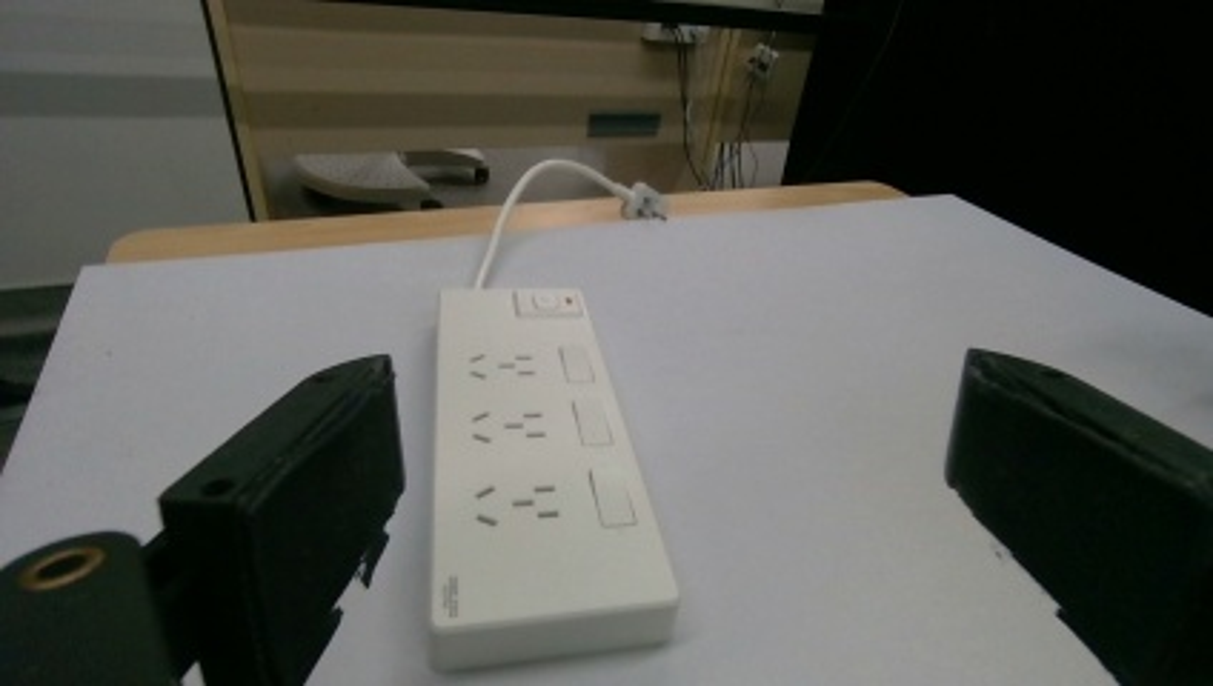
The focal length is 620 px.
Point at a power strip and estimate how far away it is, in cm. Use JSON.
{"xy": [553, 587], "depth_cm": 21.4}
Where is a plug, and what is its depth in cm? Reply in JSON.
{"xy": [645, 201], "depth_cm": 55.4}
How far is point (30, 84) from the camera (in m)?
1.11
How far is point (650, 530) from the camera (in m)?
0.24
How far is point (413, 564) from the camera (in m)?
0.24
